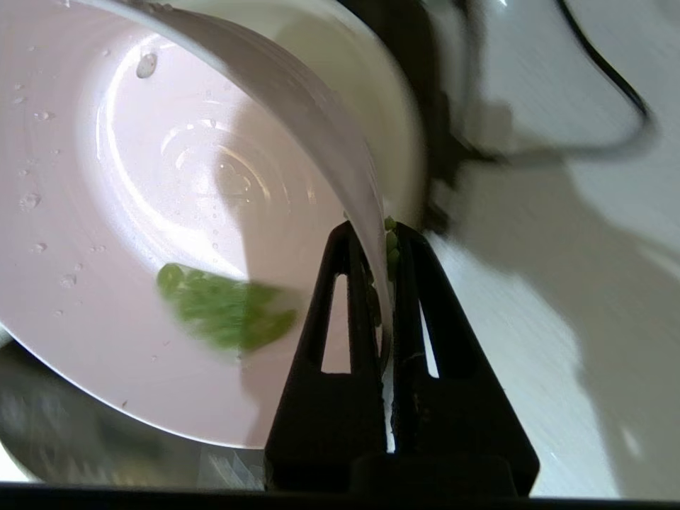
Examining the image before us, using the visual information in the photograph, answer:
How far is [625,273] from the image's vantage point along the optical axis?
1.210ft

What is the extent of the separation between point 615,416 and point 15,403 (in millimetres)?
417

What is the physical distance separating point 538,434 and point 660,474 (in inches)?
3.47

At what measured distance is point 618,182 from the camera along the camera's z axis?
37.7 centimetres

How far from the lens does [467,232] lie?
388 mm

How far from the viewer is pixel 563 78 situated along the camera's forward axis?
385 mm

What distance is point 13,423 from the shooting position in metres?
0.261

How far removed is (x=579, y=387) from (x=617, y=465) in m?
0.063

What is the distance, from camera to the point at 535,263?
384mm

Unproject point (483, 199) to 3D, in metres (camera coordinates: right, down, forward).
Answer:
(0.120, -0.046, 0.385)

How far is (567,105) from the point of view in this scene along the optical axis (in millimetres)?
386

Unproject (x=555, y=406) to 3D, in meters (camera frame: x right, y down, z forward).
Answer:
(0.174, 0.123, 0.370)

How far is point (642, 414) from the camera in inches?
13.91

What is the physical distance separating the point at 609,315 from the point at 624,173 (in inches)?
4.61

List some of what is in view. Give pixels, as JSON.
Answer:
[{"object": "pink bowl", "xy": [92, 234]}]
